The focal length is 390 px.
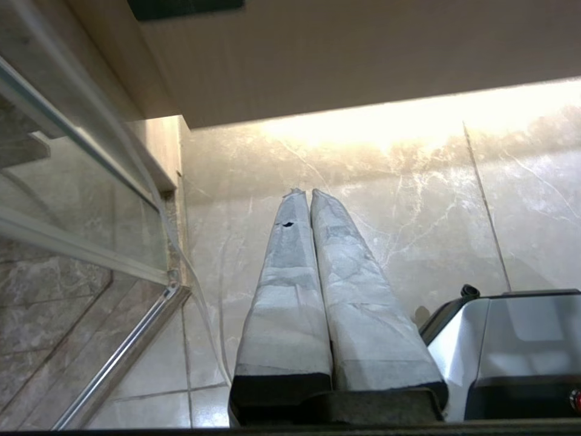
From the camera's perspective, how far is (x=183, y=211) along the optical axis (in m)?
0.687

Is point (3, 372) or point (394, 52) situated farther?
point (3, 372)

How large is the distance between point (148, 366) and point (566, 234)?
29.93 inches

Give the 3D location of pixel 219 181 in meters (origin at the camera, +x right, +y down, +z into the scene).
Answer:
(-0.131, -0.065, 0.714)

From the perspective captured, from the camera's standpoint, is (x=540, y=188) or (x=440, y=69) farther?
(x=540, y=188)

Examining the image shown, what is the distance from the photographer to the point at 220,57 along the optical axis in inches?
17.07

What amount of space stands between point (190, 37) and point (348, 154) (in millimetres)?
408

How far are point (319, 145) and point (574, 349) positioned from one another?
48.7 centimetres

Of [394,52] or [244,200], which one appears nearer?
[394,52]

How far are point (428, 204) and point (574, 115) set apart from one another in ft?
1.147

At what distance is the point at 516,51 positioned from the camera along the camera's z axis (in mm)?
523

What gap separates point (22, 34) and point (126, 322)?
0.455m

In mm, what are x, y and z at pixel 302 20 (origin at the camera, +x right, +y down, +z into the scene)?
(12, -201, 402)

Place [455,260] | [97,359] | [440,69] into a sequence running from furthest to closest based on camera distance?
1. [455,260]
2. [97,359]
3. [440,69]

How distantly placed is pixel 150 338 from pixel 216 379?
0.417 feet

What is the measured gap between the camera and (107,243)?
412 millimetres

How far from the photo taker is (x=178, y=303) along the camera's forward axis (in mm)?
645

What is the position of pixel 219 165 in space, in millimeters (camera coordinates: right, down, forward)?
(-131, -98, 723)

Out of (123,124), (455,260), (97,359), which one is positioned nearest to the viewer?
(123,124)

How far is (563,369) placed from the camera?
0.431 m

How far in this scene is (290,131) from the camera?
746 millimetres

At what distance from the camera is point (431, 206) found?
72.0 centimetres

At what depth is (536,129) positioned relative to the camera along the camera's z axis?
76.7 cm
